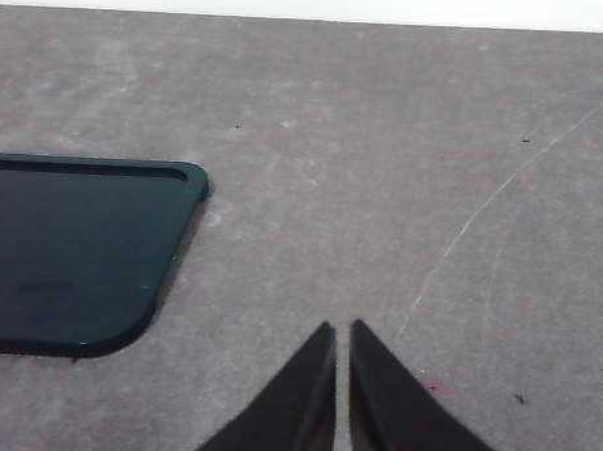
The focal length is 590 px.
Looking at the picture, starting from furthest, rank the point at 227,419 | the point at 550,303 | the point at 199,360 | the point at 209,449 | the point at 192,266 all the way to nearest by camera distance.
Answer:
the point at 192,266, the point at 550,303, the point at 199,360, the point at 227,419, the point at 209,449

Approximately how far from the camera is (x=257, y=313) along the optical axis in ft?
0.96

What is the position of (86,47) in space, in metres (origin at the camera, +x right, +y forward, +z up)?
(-0.212, 0.594, 0.177)

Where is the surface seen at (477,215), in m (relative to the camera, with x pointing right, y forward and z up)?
(0.108, 0.358, 0.006)

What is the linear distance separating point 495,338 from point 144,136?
0.958 feet

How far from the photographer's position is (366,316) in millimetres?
289

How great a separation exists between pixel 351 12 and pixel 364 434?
2.079 feet

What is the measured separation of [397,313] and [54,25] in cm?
53.9

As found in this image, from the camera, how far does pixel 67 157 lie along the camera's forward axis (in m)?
0.41

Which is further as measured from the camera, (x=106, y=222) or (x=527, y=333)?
(x=106, y=222)

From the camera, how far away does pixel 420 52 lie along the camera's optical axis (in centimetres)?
59.3

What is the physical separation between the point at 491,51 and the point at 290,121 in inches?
10.42

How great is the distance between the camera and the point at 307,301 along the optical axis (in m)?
0.30

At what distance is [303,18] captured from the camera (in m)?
0.68

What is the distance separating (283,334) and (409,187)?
5.97 inches

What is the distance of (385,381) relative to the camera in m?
0.10

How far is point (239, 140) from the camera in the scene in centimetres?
43.7

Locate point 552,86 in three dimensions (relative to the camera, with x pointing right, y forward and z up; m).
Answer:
(0.230, 0.522, 0.127)

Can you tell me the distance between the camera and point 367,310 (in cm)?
29.3

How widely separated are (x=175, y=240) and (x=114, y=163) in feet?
0.33

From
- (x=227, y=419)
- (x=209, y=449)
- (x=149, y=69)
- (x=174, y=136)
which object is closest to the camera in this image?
(x=209, y=449)

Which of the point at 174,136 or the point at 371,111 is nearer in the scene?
the point at 174,136

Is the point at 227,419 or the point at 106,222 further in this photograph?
the point at 106,222
